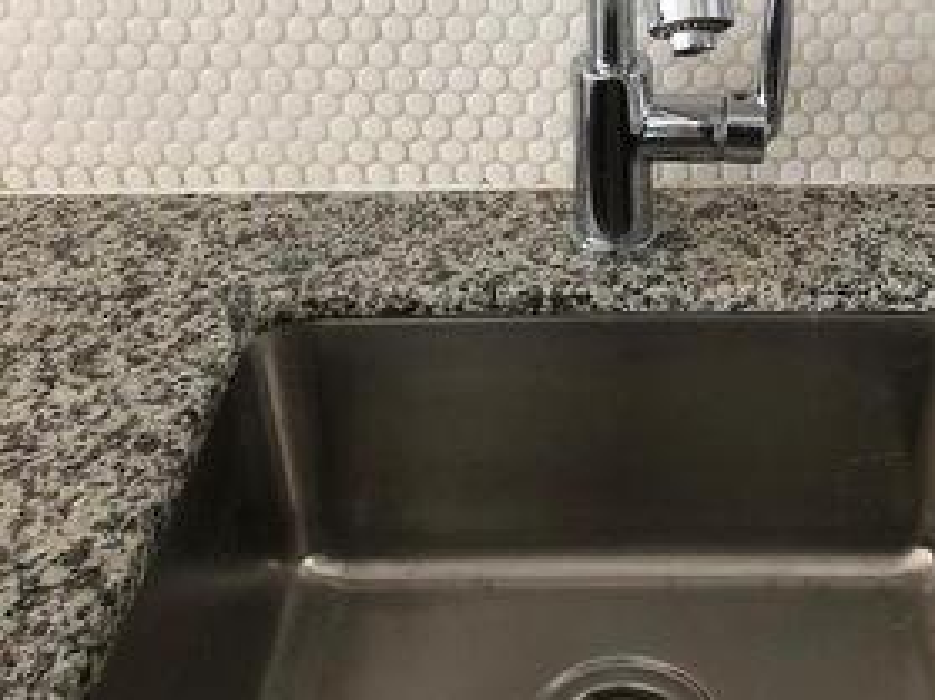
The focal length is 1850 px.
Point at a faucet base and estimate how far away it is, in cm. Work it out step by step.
Position in the image: (611, 159)
Opposite edges: (611, 72), (614, 249)
Size in pixels = sqrt((614 - 611)^2 + (249 - 72)^2) = 177 px
True size: about 10.3 cm
Distance = focal length * true size / size in pixels = 1850 * 10.3 / 177 = 107.7 cm
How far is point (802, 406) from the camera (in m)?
1.119
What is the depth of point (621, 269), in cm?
110.4
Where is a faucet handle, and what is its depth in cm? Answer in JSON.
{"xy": [775, 48], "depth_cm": 99.9}
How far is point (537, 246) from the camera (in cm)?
112.9
